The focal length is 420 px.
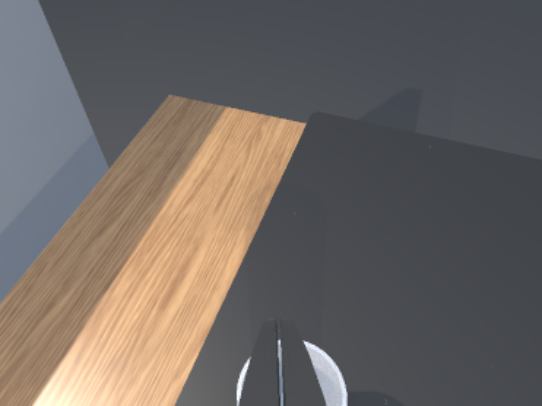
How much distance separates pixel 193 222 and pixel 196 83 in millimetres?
1366

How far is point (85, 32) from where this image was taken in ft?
6.566

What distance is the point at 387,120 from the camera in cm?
157.9

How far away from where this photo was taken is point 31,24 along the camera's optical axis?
604 mm

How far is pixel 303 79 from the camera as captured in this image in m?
1.748

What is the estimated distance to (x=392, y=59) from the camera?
1845 mm

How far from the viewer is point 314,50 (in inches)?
74.52

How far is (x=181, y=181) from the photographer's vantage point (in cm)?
52.7

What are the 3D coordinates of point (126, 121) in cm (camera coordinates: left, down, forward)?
(55.2, -30.9, 157.3)

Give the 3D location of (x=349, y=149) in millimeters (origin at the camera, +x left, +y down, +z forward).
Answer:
(-106, -72, 565)

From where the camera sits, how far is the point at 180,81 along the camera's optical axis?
174.3 centimetres

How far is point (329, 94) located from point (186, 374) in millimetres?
1468

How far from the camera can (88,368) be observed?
379 mm

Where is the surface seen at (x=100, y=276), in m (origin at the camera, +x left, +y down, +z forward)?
(0.182, 0.079, 0.440)
